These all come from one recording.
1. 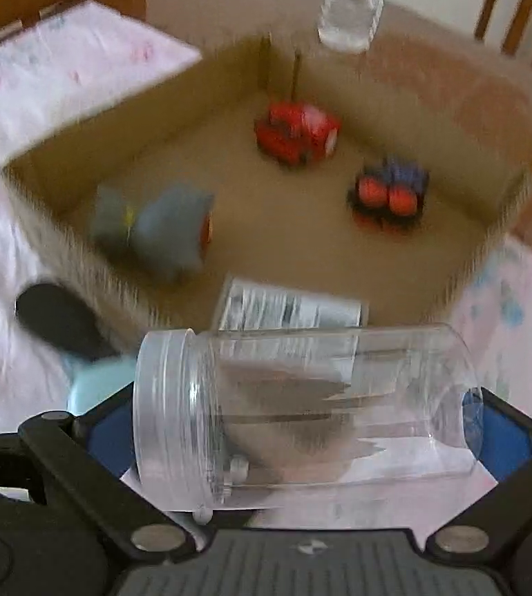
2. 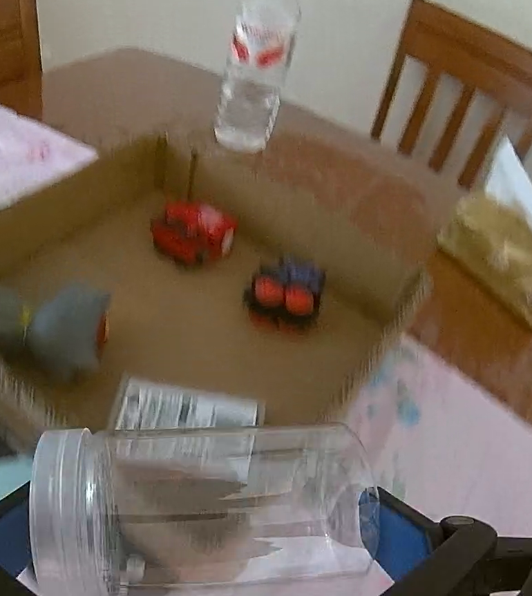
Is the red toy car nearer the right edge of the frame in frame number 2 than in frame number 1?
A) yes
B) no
B)
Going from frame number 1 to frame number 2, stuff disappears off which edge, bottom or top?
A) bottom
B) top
A)
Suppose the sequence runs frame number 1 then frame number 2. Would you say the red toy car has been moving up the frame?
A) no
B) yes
A)
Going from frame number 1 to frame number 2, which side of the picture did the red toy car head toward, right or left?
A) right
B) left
B)
